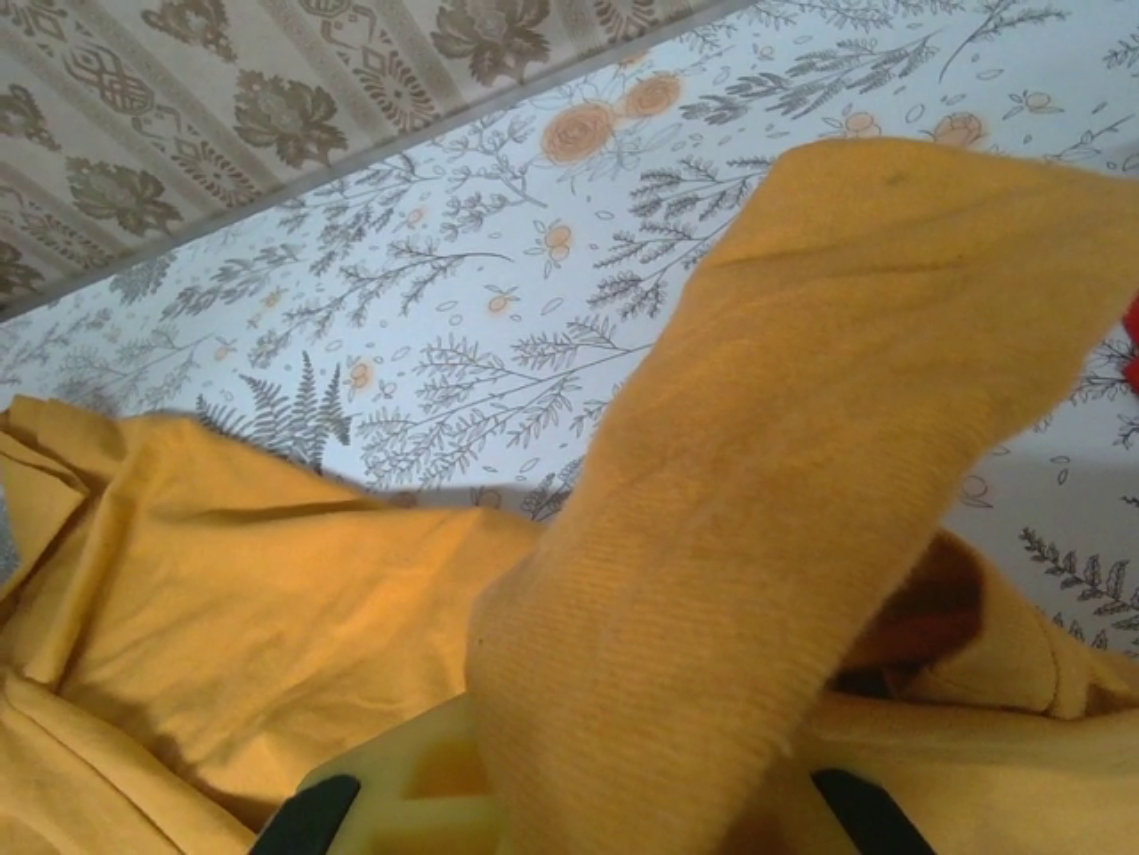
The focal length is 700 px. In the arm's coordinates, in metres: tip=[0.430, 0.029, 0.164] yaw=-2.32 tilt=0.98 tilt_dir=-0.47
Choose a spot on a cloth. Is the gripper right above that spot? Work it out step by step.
Cloth: at (168, 622)
Spot straight below the gripper: (759, 745)
Error right in the picture ≈ -0.265 m
Error up in the picture ≈ 0.061 m
Picture right, in the arm's axes = (cos(yaw), sin(yaw)) = (cos(-2.32), sin(-2.32)) = (-0.681, -0.732)
Picture up, in the arm's axes = (-sin(yaw), cos(yaw)) = (0.732, -0.681)
Move = error right * picture right + error up * picture up = -0.265 * (-0.681, -0.732) + 0.061 * (0.732, -0.681) = (0.225, 0.152) m
Goal = tip + move = (0.430, 0.029) + (0.225, 0.152) = (0.655, 0.181) m
Length of the move = sqrt(0.225^2 + 0.152^2) = 0.272 m
Lined up (within 0.02 m)? 0.272 >= 0.02, so no
